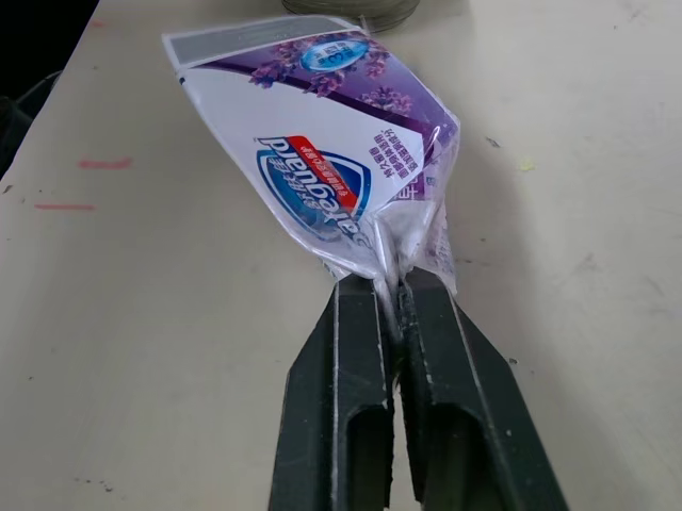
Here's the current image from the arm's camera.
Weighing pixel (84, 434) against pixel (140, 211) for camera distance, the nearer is pixel (84, 434).
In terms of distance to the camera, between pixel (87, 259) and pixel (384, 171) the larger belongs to pixel (87, 259).
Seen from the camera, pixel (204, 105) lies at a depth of 12 centimetres.
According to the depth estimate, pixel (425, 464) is 6 centimetres from the camera.
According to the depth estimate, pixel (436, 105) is 13 centimetres from the camera.
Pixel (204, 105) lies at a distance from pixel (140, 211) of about 5 centimetres.
